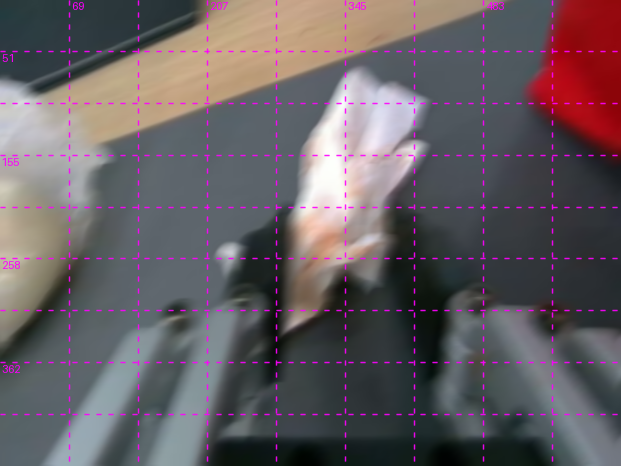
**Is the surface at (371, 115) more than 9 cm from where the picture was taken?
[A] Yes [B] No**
[A]

